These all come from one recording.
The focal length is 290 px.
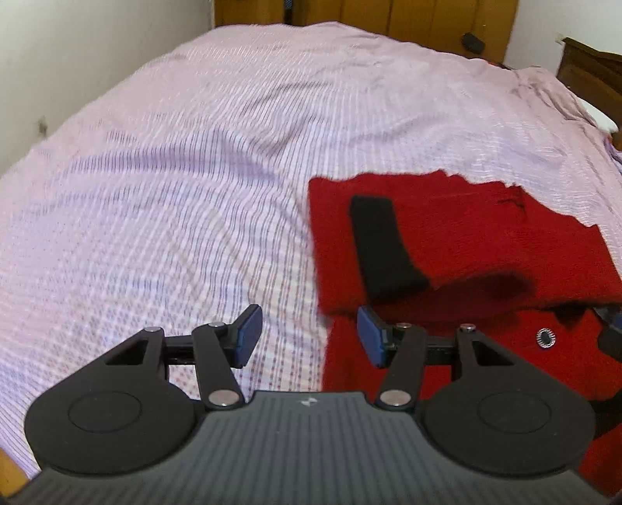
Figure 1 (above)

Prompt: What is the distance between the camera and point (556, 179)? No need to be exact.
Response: It's roughly 44 cm from the lens.

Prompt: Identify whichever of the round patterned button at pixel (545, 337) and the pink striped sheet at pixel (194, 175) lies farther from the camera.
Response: The pink striped sheet is further away.

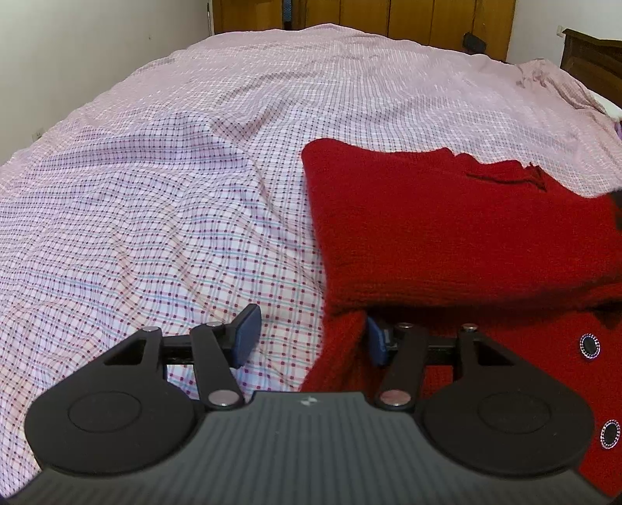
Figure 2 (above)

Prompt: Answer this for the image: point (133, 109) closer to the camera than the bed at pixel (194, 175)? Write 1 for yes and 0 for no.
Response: 0

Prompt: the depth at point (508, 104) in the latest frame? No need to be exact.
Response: Approximately 50 cm.

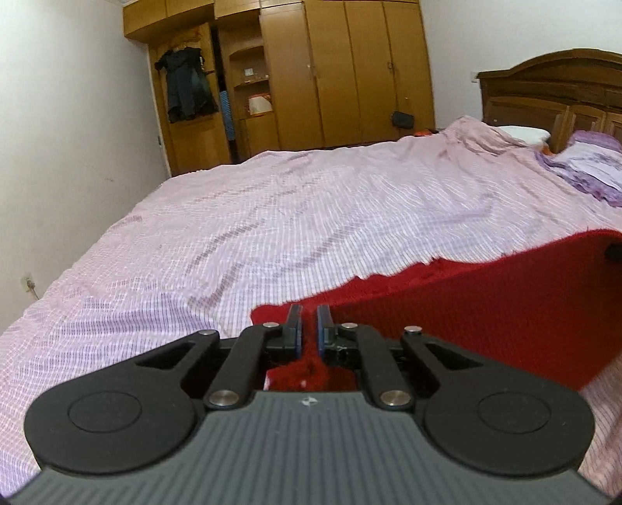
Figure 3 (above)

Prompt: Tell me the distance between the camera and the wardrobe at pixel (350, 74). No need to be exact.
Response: It's roughly 252 cm from the lens.

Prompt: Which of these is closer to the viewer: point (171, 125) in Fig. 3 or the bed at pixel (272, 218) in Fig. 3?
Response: Pretty sure it's the bed at pixel (272, 218) in Fig. 3.

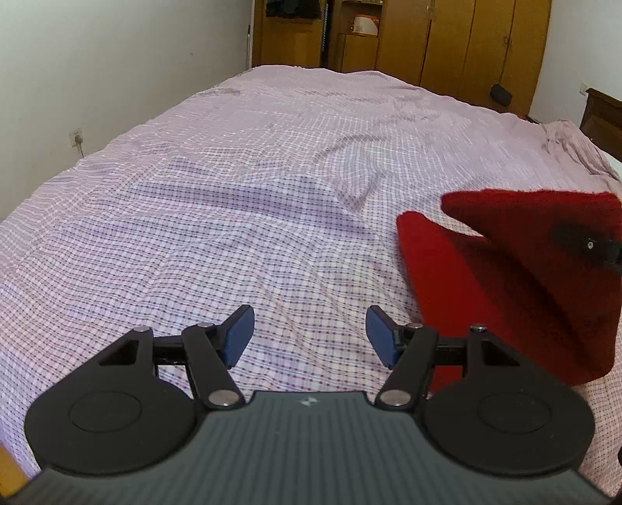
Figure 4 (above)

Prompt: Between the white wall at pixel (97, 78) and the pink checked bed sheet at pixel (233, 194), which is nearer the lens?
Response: The pink checked bed sheet is nearer the lens.

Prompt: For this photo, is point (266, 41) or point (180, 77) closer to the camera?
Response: Pretty sure it's point (180, 77).

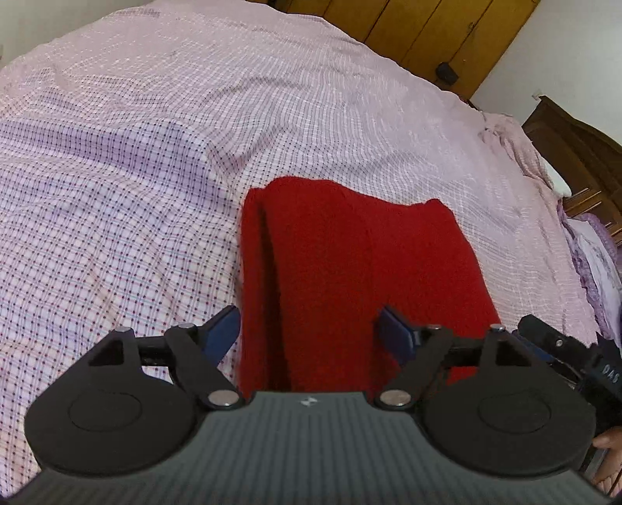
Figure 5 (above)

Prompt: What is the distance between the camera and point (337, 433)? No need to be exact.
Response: It's about 5 cm away.

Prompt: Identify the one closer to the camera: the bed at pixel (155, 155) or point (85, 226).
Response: Point (85, 226) is closest.

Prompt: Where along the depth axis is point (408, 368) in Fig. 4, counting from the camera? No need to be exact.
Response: It's roughly 7 cm from the lens.

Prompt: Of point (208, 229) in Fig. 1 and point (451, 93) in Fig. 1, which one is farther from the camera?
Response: Looks like point (451, 93) in Fig. 1.

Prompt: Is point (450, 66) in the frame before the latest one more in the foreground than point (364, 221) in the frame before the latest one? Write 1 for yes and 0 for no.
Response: 0

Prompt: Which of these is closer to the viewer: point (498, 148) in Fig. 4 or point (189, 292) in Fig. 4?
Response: Point (189, 292) in Fig. 4 is closer to the camera.

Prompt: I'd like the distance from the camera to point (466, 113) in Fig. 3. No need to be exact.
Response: The camera is 216 cm from point (466, 113) in Fig. 3.

